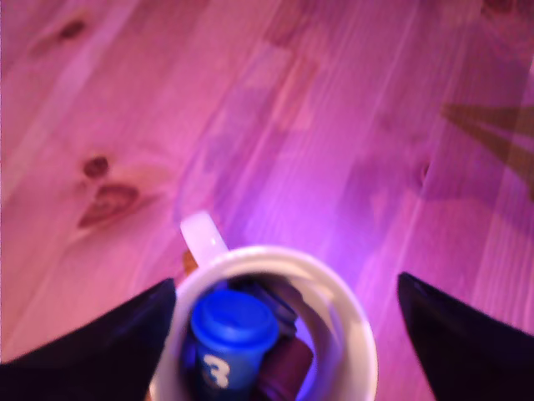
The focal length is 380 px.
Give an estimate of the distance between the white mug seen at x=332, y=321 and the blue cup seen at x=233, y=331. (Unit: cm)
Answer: approximately 5.0 cm
